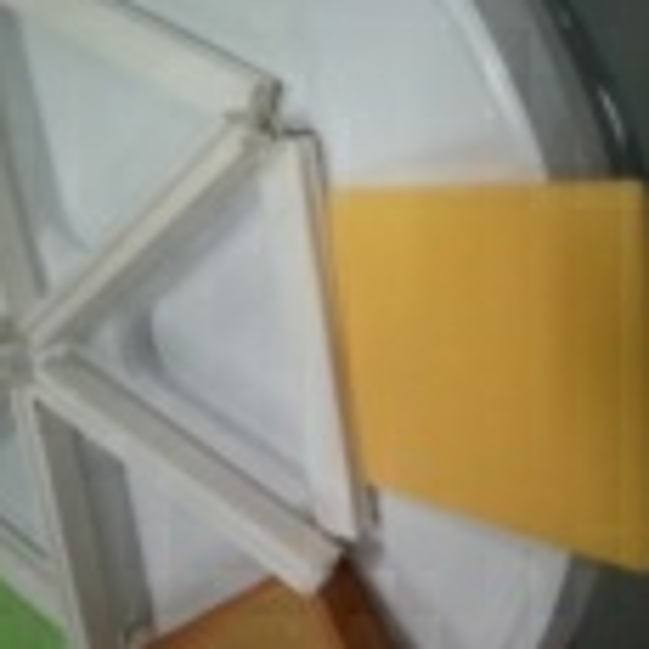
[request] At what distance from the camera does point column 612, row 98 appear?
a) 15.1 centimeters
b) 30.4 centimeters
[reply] a
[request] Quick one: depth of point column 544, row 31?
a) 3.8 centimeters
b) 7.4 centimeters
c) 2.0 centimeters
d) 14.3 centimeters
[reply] d
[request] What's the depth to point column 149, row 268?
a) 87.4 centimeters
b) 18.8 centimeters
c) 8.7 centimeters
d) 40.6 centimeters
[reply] b
